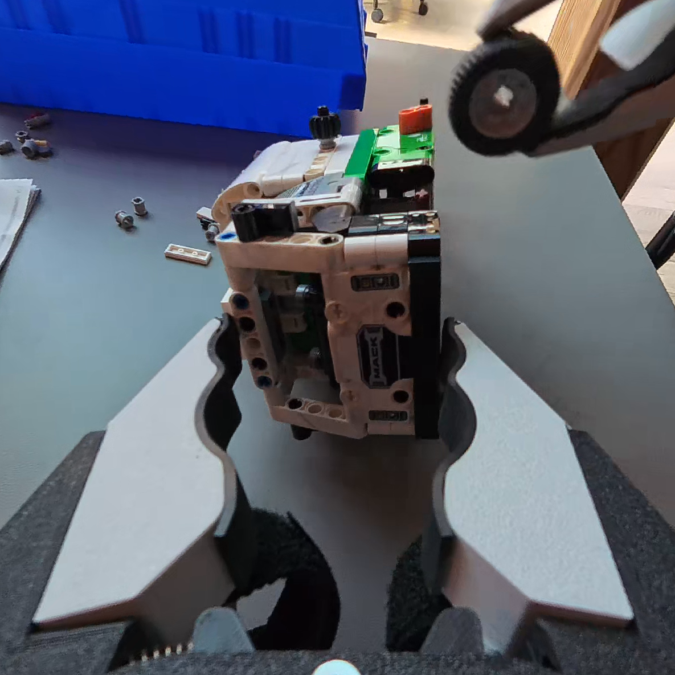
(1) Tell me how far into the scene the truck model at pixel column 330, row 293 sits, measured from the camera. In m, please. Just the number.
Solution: 0.122
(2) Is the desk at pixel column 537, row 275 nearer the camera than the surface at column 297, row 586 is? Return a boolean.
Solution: False
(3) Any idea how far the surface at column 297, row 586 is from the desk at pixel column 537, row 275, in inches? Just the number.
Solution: 8.8
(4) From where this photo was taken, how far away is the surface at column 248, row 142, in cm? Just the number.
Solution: 34.9
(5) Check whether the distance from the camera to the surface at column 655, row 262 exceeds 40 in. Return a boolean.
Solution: False
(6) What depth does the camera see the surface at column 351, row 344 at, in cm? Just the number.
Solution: 13.0
